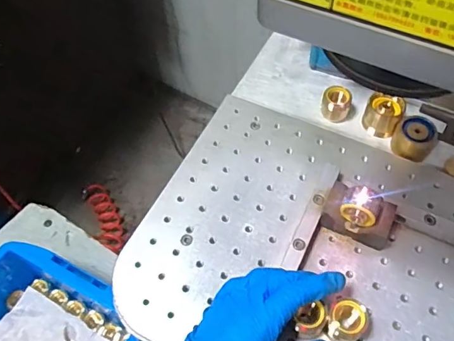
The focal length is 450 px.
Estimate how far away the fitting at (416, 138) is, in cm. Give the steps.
Endpoints: (424, 117), (404, 158)
Physical size ≈ 4.8 cm
Size in pixels = √((424 − 404)² + (158 − 117)²) = 46 px
Distance from the camera = focal length × physical size / size in pixels = 450 × 4.8 / 46 = 47.0 cm
